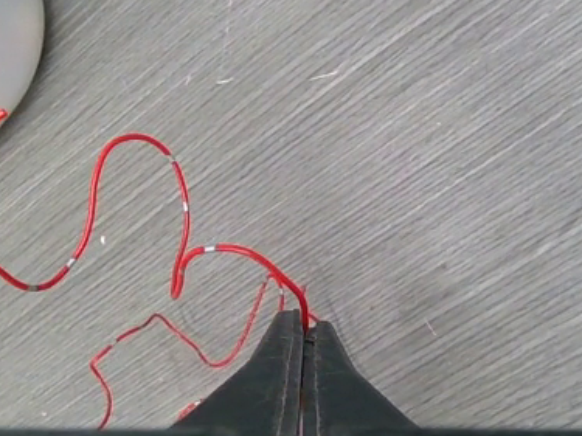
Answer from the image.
From the viewpoint of this photo, the spot at 508,89 is 0.235 meters away.
Comparing the spot at 528,281 and the spot at 138,253, the more distant object is the spot at 138,253.
As for the spot at 298,86 and the spot at 564,208, the farther away is the spot at 298,86.
